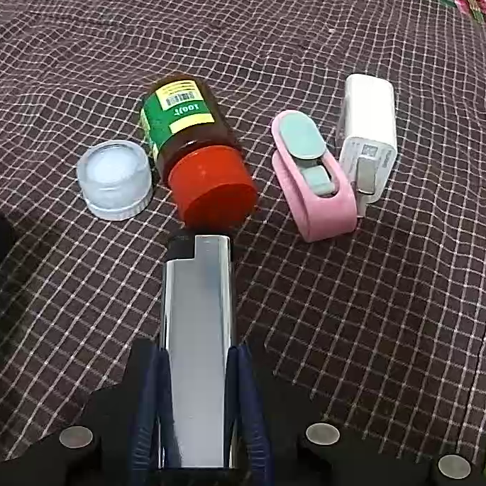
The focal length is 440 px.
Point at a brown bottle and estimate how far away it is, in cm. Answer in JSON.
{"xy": [192, 136], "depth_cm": 14.4}
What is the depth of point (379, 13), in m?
0.24
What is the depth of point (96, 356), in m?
0.13
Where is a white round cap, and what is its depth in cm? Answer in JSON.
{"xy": [114, 180], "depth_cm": 15.1}
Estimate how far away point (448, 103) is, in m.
0.19
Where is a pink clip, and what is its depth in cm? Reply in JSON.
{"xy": [313, 179], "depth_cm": 14.3}
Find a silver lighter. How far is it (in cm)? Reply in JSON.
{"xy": [197, 328], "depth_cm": 12.1}
